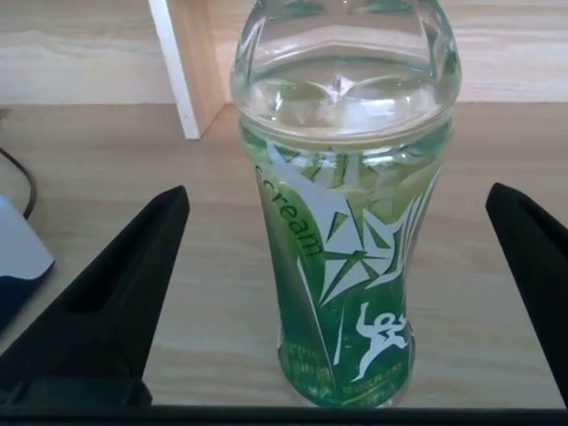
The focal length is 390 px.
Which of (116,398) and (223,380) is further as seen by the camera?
(223,380)

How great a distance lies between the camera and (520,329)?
0.215 metres

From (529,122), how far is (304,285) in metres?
0.375

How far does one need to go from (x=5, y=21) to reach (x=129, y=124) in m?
0.214

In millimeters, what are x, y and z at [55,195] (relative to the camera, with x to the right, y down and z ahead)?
(-222, -17, 392)

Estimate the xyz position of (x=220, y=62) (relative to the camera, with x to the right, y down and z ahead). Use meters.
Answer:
(-0.076, -0.182, 0.472)

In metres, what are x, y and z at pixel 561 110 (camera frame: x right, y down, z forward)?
(0.298, -0.110, 0.394)

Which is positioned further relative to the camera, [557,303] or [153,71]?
[153,71]

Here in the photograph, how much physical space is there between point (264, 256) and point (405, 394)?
136 millimetres

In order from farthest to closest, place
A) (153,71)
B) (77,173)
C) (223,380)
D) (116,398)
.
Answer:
1. (153,71)
2. (77,173)
3. (223,380)
4. (116,398)

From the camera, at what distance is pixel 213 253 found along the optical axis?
298 millimetres

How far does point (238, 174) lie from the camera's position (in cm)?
37.9

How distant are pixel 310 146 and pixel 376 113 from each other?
1.8cm

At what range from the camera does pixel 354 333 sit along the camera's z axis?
145 mm

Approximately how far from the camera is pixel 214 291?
0.881ft

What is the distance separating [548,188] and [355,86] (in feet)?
0.972

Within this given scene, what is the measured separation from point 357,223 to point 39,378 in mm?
77

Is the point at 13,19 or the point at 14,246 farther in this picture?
the point at 13,19

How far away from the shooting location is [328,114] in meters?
0.092

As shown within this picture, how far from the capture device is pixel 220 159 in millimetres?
405

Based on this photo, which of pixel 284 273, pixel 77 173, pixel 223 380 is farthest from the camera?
pixel 77 173

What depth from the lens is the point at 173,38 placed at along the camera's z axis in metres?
0.382

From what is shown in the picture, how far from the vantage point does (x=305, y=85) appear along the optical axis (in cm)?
9.3
